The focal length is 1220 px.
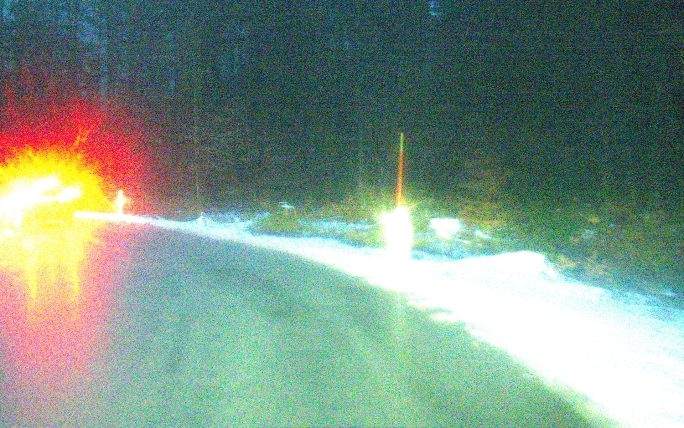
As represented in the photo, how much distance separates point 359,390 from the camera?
29.1 feet

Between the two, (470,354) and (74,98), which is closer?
(470,354)

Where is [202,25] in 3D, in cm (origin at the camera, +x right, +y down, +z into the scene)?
(-523, -694, 4643)

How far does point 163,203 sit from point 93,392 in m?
39.2

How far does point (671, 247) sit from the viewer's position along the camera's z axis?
2794 centimetres

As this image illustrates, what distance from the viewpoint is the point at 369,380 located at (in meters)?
9.25

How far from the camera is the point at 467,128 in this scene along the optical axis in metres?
29.8

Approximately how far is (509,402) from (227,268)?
11.7 metres

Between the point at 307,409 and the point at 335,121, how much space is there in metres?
58.1

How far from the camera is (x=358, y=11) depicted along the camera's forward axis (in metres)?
46.4

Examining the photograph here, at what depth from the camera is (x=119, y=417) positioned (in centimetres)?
786

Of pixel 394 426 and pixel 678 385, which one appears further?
pixel 678 385

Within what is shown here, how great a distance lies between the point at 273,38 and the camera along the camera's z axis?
179 ft

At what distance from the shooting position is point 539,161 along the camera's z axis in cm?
2833

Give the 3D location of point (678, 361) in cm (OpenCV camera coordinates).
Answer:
(322, 144, 1162)

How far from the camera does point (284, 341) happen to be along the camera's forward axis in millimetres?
11542

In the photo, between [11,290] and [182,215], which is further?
[182,215]

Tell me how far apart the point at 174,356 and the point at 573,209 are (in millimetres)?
18938

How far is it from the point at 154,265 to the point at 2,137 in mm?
50890

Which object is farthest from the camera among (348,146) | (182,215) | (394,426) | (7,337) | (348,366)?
(348,146)

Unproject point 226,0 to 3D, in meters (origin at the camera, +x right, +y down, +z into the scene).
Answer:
(-5.07, -9.27, 54.50)

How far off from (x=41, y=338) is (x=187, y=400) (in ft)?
11.9

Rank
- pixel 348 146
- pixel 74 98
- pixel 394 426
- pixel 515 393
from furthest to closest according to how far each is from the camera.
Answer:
pixel 74 98, pixel 348 146, pixel 515 393, pixel 394 426
